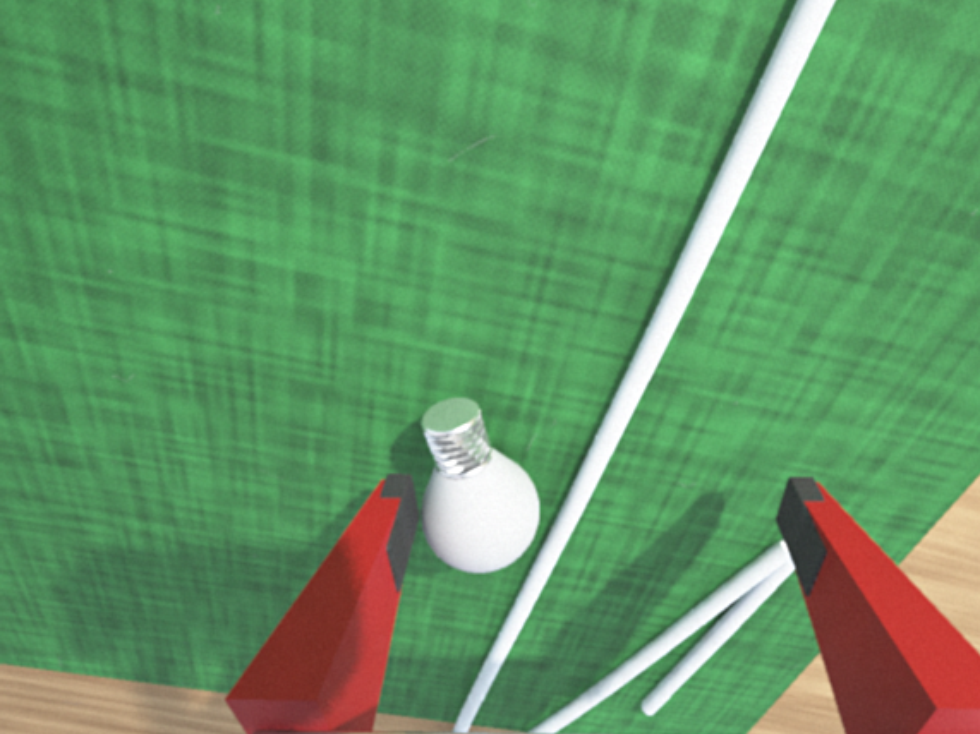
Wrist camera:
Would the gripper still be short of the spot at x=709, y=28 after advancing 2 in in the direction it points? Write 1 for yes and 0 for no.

0

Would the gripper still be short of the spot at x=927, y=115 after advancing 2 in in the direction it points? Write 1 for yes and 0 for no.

0

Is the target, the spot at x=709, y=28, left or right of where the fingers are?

right

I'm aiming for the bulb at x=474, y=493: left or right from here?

left

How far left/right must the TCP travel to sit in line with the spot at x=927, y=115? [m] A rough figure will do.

0.06 m to the right

